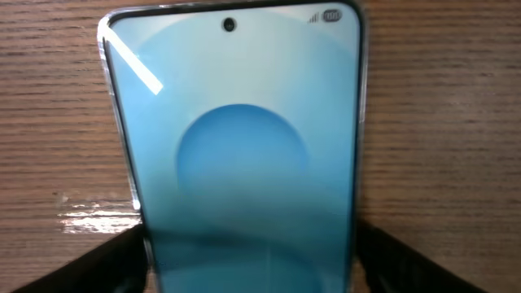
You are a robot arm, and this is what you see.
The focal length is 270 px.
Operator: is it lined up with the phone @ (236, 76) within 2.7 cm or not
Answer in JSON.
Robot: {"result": false}
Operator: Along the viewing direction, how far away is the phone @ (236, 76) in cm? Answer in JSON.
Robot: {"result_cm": 7.3}
